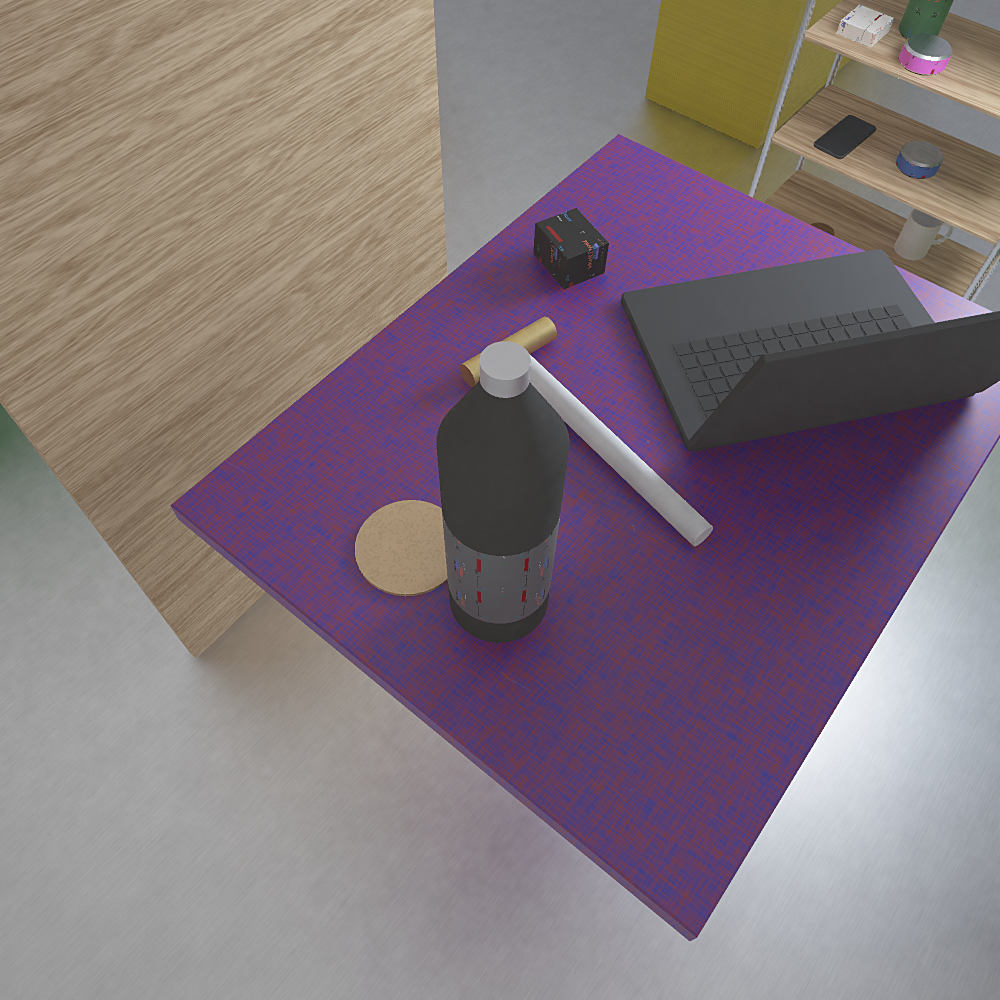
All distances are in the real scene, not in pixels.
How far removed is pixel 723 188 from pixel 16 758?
1.512 metres

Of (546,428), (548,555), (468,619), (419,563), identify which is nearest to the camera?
(546,428)

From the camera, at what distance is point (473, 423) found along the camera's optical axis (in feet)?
1.716

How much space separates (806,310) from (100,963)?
1.430m

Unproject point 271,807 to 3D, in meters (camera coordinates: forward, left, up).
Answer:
(1.501, 0.402, -0.541)

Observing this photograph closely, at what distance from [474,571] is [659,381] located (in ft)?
1.166

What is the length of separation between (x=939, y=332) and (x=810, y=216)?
1.506 m

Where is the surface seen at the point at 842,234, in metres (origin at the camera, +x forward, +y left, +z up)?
(1.990, -0.799, 0.619)

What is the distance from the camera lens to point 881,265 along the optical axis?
3.209 ft

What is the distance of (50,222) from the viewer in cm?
91.5

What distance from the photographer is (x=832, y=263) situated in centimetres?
97.9

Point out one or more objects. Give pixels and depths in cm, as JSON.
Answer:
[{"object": "coaster", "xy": [403, 548], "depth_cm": 78.0}, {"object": "box", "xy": [570, 248], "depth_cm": 93.8}]

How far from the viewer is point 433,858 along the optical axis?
1.459 meters

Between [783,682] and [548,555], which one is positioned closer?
[548,555]

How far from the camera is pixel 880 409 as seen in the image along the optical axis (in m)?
0.857

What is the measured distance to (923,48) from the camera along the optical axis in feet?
5.088

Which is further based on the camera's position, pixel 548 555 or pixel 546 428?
pixel 548 555

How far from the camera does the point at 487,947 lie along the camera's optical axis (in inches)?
54.62
